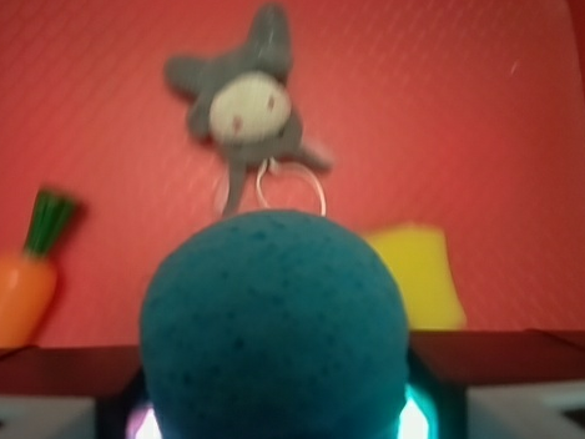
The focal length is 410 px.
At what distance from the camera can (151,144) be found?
0.195m

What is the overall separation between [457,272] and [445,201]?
0.037 m

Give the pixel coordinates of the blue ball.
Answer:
[273, 348]

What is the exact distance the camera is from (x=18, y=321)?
16.8cm

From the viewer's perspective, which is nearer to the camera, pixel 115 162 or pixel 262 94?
pixel 262 94

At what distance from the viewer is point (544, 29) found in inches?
8.79

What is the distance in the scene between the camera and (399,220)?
212 millimetres

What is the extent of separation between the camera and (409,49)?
213 mm

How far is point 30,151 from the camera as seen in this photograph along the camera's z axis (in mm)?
187

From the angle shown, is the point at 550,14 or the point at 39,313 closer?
the point at 39,313

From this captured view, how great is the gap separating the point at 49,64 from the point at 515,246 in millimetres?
255

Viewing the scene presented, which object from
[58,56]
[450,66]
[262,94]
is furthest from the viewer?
[450,66]

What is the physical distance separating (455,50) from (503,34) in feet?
0.098

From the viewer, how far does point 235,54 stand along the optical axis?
175 millimetres

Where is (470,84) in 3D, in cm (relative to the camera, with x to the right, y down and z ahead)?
(9.3, -7.1, 21.7)

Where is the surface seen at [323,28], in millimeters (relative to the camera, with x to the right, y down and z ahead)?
(16, -96, 207)

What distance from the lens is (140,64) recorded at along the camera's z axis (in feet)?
0.638

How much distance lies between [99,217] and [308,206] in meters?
0.102
